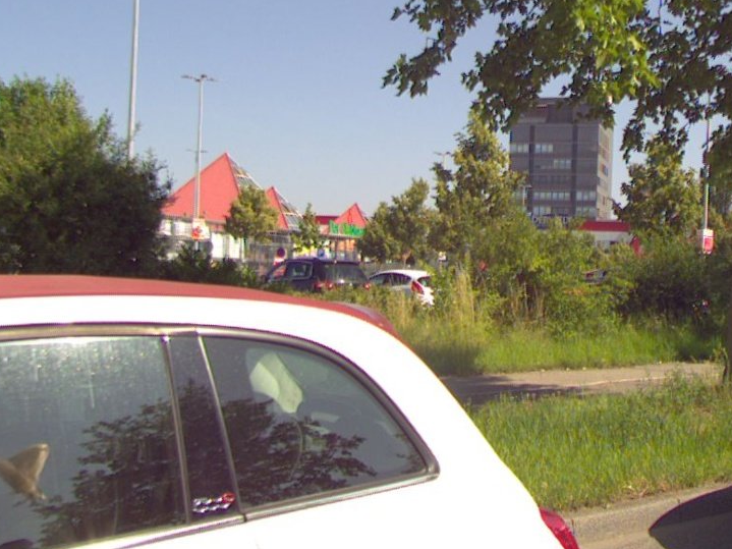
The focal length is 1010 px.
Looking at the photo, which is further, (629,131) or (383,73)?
(629,131)

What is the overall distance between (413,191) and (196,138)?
64.0ft

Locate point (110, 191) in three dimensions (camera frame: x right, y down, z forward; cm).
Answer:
(-353, -110, 1438)

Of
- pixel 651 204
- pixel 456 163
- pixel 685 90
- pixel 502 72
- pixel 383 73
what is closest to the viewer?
pixel 383 73

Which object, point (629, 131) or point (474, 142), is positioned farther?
point (474, 142)

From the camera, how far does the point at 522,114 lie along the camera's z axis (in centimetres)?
1332

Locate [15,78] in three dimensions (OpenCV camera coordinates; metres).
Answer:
(-11.61, -6.27, 34.74)

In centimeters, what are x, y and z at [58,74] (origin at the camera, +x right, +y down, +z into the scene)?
(-1012, -635, 3441)

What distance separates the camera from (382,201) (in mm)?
48889

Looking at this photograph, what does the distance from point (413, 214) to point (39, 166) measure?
33.9 m

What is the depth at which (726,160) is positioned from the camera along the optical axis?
1266 centimetres

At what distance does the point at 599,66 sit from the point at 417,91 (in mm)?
1826

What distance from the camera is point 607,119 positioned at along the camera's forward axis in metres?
12.1

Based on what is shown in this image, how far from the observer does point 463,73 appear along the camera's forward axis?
11.1m

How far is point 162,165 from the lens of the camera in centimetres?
1498

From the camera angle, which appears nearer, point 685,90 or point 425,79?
point 425,79

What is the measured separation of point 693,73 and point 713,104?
0.47m

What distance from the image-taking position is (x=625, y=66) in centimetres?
749

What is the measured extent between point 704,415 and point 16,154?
10060 millimetres

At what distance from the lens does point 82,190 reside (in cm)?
1425

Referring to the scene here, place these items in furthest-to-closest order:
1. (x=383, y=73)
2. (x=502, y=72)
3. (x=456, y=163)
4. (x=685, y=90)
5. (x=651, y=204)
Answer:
(x=651, y=204) > (x=456, y=163) > (x=685, y=90) > (x=502, y=72) > (x=383, y=73)

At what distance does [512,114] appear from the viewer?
13.1m

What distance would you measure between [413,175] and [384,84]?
39849mm
